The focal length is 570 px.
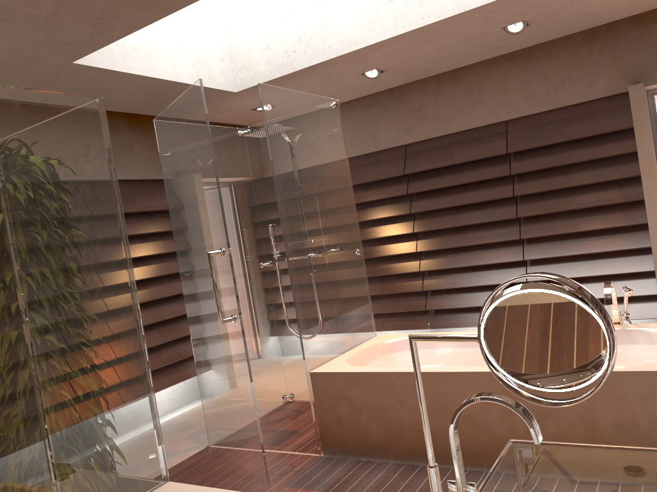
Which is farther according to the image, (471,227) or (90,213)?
(471,227)

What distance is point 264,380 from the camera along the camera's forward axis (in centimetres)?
434

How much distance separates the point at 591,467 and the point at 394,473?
6.56ft

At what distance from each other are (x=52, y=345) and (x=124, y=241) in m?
0.38

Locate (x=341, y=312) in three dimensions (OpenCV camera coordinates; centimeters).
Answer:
(8, 44, 371)

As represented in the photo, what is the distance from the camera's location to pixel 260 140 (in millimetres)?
4416

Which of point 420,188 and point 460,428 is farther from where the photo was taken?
point 420,188

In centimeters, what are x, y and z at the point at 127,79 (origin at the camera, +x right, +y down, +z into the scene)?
(-133, -110, 377)

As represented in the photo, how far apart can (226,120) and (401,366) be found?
10.4 feet

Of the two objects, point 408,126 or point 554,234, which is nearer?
point 554,234

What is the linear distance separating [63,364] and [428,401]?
6.34 ft

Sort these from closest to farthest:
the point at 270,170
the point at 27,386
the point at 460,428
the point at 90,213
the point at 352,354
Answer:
1. the point at 27,386
2. the point at 90,213
3. the point at 460,428
4. the point at 352,354
5. the point at 270,170

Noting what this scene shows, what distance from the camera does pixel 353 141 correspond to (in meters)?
5.79

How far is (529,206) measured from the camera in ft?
16.2

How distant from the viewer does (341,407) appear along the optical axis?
10.6 feet

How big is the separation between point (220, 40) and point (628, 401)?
370 centimetres

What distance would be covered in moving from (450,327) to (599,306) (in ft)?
15.7

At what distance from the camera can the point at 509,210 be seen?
501 cm

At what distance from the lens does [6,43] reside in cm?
290

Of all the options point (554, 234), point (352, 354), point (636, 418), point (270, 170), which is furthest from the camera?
point (554, 234)

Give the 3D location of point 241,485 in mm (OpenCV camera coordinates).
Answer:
(-472, 1306, 3092)

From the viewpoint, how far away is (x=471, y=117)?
5141 millimetres

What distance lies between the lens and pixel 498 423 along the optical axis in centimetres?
275
